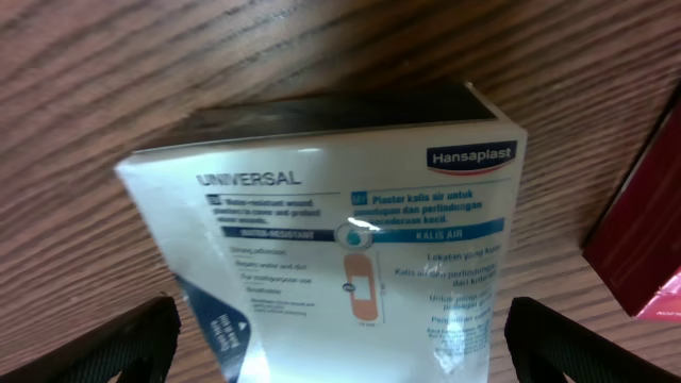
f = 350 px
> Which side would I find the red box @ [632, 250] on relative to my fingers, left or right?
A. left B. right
B. right
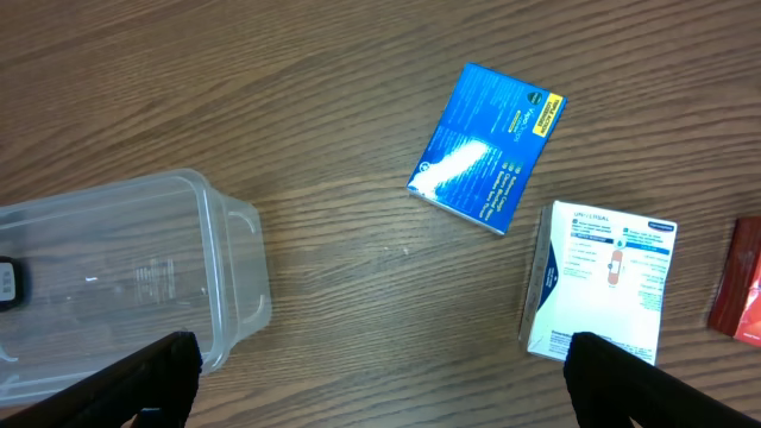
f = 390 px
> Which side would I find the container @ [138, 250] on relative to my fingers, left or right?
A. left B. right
A. left
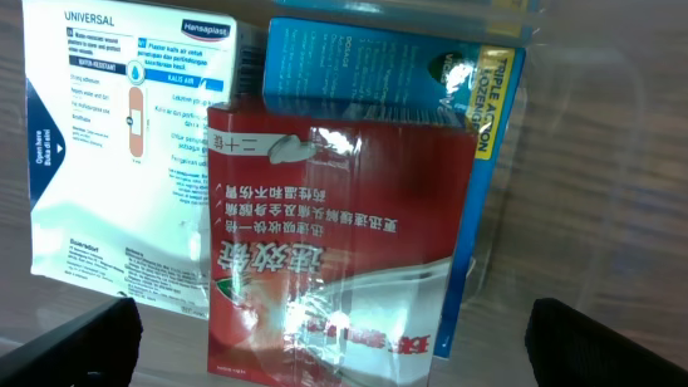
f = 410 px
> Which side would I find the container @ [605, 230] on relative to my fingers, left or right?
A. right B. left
A. right
